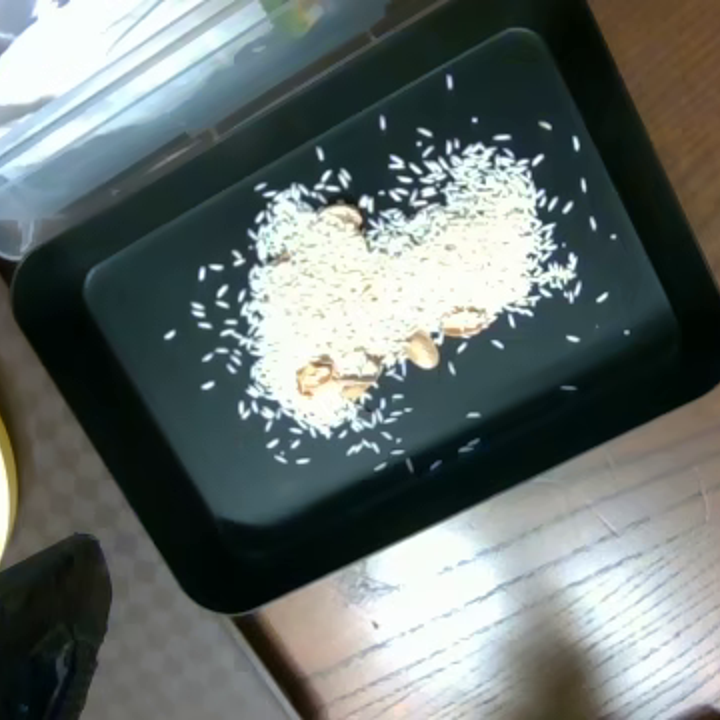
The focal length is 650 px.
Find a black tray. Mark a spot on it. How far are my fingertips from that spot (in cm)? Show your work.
Where the fingertips would meet: at (418, 595), depth ≈ 9.5 cm
Black tray: at (259, 523), depth ≈ 33.3 cm
Forward = object depth − fingertip depth = 33.3 − 9.5 = 23.8 cm
Right of the fingertips ≈ -8.2 cm
Down from the fingertips ≈ 5.0 cm
Total distance = √(forward² + right² + down²) = √(23.8² + (-8.2)² + 5.0²) = 25.7 cm
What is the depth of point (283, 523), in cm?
33.2
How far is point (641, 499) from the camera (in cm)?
32.2
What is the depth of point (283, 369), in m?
0.315
